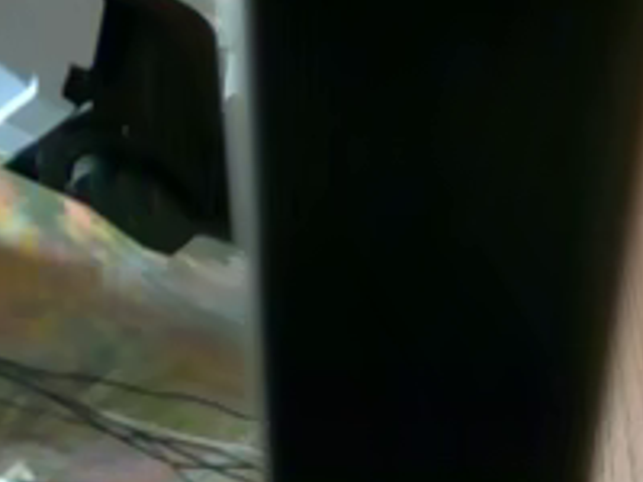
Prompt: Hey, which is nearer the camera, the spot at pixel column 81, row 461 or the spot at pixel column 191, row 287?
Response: spot at pixel column 191, row 287

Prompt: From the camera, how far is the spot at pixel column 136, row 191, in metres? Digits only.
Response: 0.39

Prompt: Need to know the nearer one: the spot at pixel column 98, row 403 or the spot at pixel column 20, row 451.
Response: spot at pixel column 98, row 403

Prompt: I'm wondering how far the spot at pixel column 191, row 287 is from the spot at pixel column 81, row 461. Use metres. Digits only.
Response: 0.89

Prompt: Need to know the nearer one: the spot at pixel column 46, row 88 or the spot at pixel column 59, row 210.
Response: spot at pixel column 46, row 88

